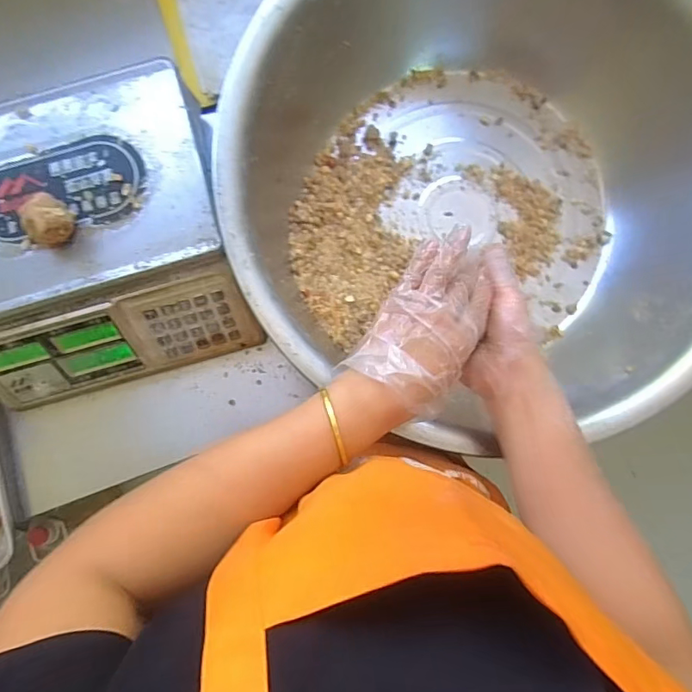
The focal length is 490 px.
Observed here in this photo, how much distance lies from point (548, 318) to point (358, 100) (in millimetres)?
386

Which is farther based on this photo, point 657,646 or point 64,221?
point 64,221

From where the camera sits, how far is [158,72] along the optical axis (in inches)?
20.79

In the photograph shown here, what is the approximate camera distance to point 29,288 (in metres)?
0.511

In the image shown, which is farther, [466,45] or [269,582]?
[466,45]

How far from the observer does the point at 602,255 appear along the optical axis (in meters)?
0.658

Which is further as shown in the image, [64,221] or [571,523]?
[64,221]

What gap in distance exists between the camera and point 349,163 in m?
0.651

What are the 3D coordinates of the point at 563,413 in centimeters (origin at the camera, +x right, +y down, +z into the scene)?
(18.0, 5.7, 40.9)

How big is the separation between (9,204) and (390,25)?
478 mm

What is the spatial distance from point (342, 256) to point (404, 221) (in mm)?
111

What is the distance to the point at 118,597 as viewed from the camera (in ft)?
0.907

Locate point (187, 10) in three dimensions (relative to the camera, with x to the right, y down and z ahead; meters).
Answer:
(-0.208, -0.439, 0.644)

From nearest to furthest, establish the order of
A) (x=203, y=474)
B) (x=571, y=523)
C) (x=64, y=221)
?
1. (x=203, y=474)
2. (x=571, y=523)
3. (x=64, y=221)

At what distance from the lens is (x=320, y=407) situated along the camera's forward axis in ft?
1.200

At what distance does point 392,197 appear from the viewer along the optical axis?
65.6 cm

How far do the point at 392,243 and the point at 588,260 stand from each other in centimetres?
26.3

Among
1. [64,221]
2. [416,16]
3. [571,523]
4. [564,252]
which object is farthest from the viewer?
[564,252]

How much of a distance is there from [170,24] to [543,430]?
0.680m

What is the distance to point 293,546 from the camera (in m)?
0.254

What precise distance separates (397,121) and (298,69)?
0.171m

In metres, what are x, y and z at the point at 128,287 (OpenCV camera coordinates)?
(-0.238, -0.064, 0.532)

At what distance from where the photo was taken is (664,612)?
345mm
